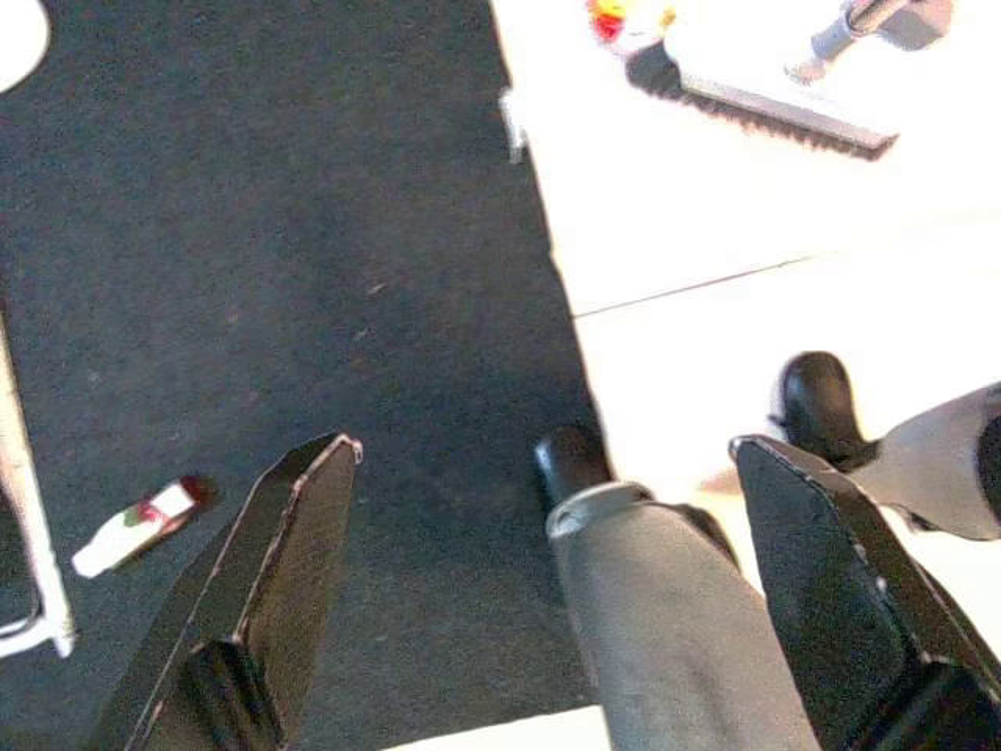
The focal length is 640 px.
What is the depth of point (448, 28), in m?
0.688
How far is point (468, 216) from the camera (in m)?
0.691
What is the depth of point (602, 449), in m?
0.660
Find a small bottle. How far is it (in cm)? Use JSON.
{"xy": [136, 528], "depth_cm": 67.3}
